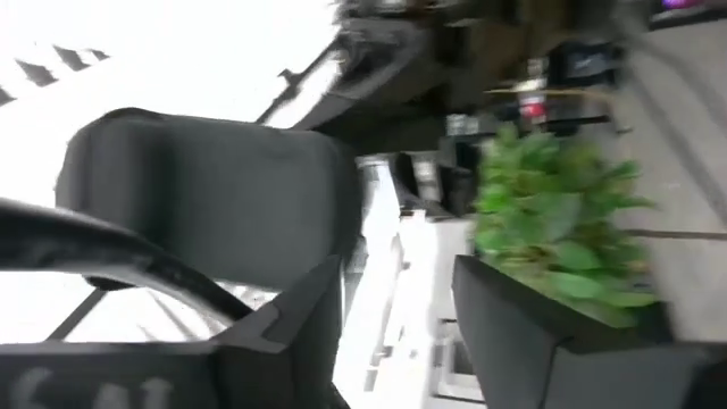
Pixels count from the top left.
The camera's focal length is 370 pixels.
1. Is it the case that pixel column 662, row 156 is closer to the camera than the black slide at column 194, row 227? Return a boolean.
False
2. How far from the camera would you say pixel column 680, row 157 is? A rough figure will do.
2.6 m
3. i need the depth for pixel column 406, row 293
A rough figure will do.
4.8 m
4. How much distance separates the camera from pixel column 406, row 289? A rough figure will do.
4.9 m
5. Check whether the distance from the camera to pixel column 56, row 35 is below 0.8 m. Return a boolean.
False
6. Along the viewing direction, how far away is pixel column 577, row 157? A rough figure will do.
0.4 m
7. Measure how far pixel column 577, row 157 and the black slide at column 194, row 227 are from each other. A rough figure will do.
0.4 m
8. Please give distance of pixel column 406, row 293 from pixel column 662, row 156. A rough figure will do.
3.1 m
